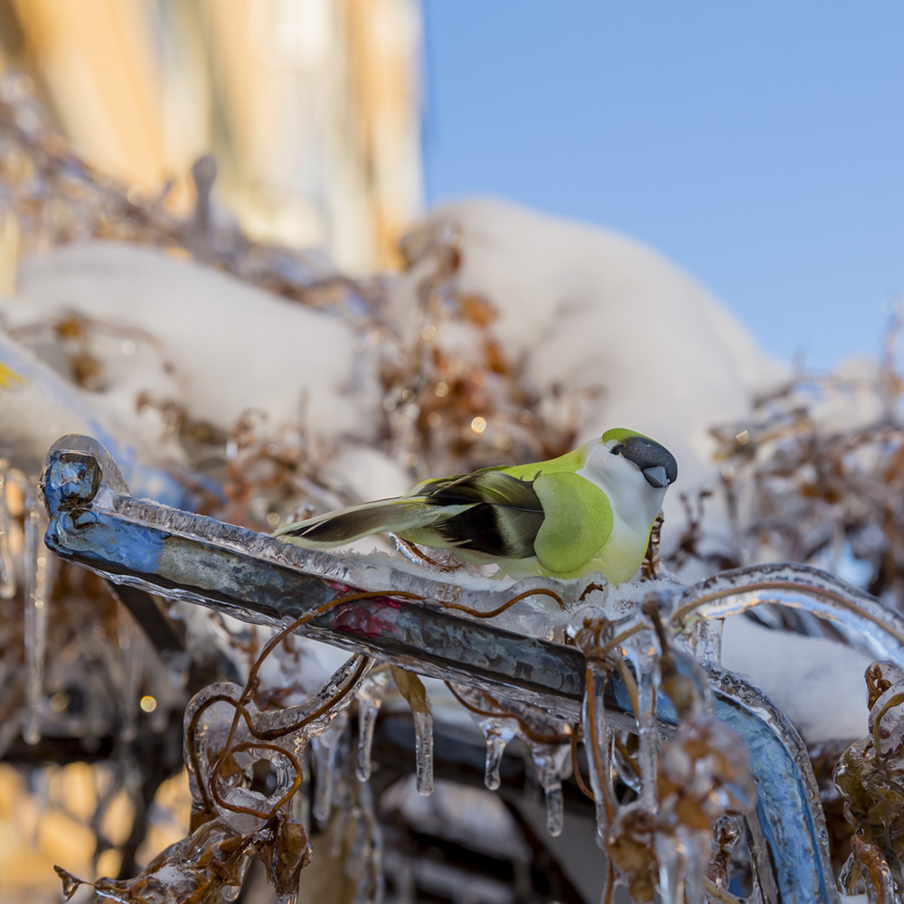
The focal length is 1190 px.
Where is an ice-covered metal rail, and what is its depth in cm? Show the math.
Location: (405, 635)
Opposite edges: (42, 478), (823, 820)
Size in pixels = √((823 − 42)² + (820 − 478)²) = 853 px
Physical size ≈ 24.3 cm
Distance = focal length × physical size ÷ size in pixels = 1190 × 24.3 ÷ 853 = 33.9 cm
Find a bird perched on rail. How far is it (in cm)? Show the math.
Location: (525, 513)
Opposite edges: (273, 534), (663, 496)
Size in pixels = √((663 − 273)² + (534 − 496)²) = 392 px
Physical size ≈ 12.4 cm
Distance = focal length × physical size ÷ size in pixels = 1190 × 12.4 ÷ 392 = 37.6 cm
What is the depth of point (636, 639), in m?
0.32
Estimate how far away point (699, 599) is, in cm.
32.6
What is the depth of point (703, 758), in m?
0.29
